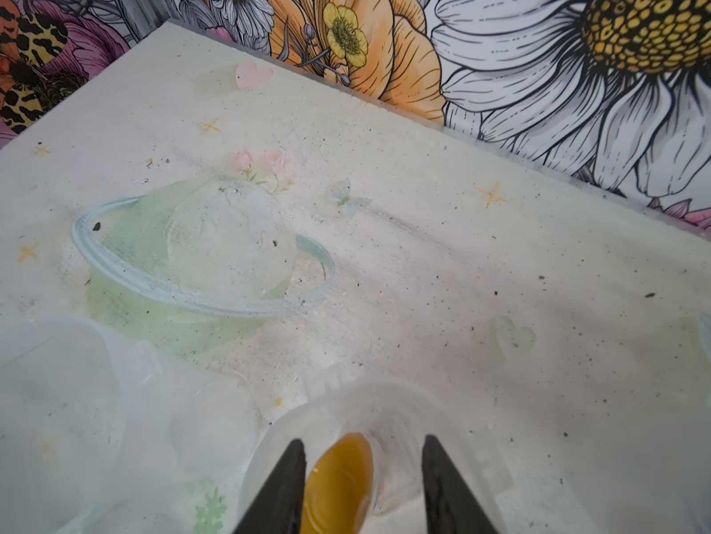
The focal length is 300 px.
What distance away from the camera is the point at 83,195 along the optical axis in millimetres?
331

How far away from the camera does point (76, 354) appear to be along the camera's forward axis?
10.12 inches

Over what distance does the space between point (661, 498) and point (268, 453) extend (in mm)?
274

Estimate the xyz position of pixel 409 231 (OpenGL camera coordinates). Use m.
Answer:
(0.053, 0.031, -0.290)

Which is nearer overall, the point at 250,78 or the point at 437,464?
the point at 437,464

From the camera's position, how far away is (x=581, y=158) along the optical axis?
31.2cm

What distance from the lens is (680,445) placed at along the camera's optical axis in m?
0.203

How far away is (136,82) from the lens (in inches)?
15.95

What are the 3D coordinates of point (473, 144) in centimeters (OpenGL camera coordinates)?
(13.2, 12.6, -33.5)

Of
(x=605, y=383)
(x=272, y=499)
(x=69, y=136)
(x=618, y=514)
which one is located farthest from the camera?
(x=69, y=136)

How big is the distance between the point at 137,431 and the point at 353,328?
0.182 metres

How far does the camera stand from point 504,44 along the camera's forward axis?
0.918 ft

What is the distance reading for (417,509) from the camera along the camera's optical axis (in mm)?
197

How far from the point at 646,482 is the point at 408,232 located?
244mm

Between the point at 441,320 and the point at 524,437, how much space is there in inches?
3.84

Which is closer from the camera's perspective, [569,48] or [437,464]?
[437,464]

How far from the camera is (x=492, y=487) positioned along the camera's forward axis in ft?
0.655
